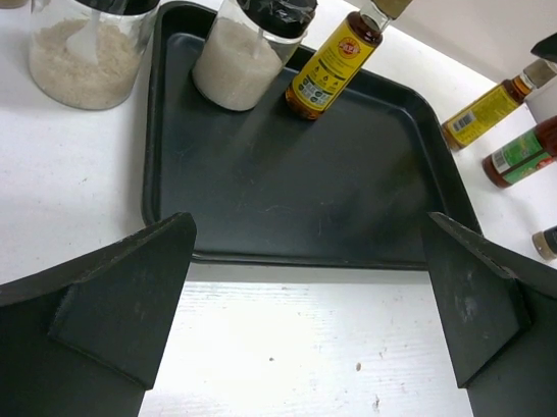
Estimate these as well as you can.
**Question:** Where does the black tray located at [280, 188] sit, left or right, with respect to the gripper?
**Answer:** Left.

**Question:** Ignoring left-right and up-down, how far ahead of the fingers along the approach axis is the black tray in inches? Round it.
**Answer:** 5 inches.

